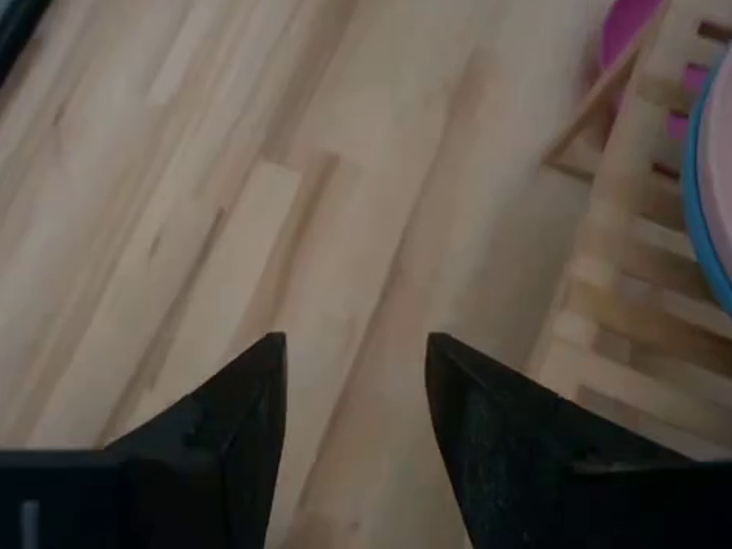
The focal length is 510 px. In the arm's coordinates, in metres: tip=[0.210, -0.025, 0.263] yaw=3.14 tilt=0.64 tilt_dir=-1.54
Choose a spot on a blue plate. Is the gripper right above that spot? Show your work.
Blue plate: at (731, 302)
Spot straight below the gripper: (344, 408)
Offset right in the picture ≈ 0.137 m
Offset up in the picture ≈ 0.028 m
Picture right, in the arm's axes = (cos(yaw), sin(yaw)) = (cos(3.14), sin(3.14)) = (-1.000, 0.002)
Picture up, in the arm's axes = (-sin(yaw), cos(yaw)) = (-0.002, -1.000)
Move = offset right × picture right + offset up × picture up = 0.137 × (-1.000, 0.002) + 0.028 × (-0.002, -1.000) = (-0.137, -0.028) m
New position = tip + move = (0.210, -0.025) + (-0.137, -0.028) = (0.073, -0.053) m
Distance to move = √((-0.137)² + (-0.028)²) = 0.140 m
Lined up (within 0.02 m)? 0.140 ≥ 0.02, so no
